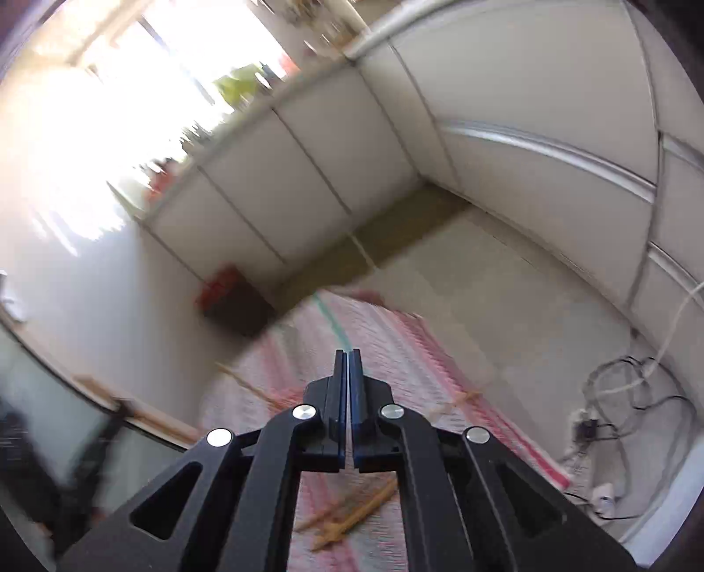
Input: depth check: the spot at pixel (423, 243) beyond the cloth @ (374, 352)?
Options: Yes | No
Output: Yes
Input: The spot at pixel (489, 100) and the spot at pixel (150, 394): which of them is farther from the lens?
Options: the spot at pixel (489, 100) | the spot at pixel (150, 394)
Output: the spot at pixel (150, 394)
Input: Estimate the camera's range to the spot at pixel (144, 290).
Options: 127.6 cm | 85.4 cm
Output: 85.4 cm
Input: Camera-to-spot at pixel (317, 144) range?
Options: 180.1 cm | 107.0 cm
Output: 107.0 cm
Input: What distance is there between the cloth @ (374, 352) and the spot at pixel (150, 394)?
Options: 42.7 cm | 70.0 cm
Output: 70.0 cm
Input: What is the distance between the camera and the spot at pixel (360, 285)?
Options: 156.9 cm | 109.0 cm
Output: 109.0 cm
